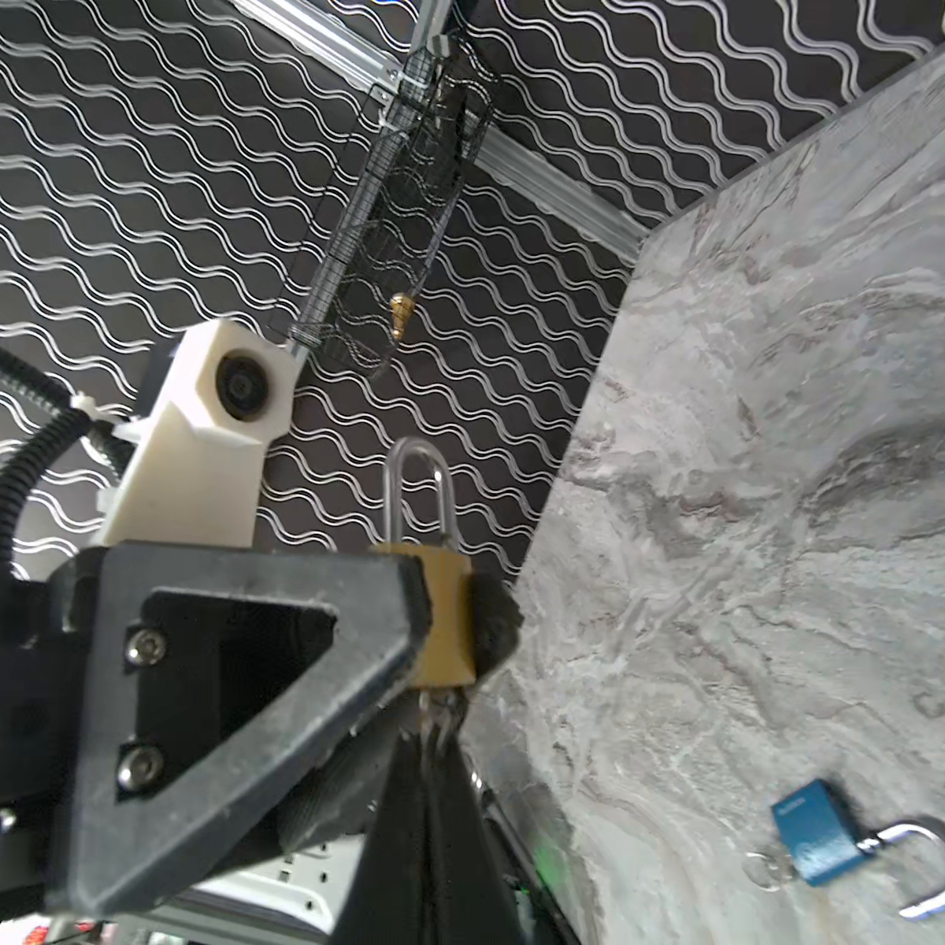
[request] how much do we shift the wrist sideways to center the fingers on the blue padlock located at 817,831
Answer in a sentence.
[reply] That's 20.8 cm right.
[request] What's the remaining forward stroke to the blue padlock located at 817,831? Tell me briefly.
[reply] The blue padlock located at 817,831: 10.2 cm.
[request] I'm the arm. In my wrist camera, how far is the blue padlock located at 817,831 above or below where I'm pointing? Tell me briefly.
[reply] 20.1 cm down in the tool frame.
